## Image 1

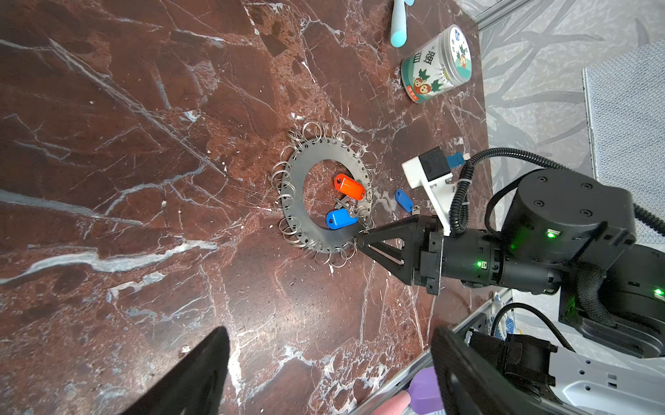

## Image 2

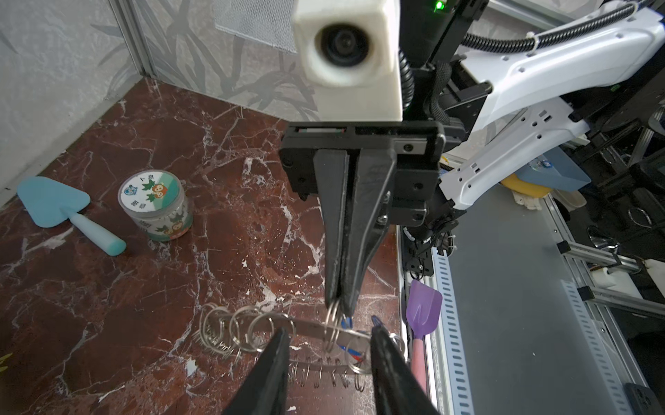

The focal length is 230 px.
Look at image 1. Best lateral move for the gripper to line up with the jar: right.
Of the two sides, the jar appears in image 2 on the left.
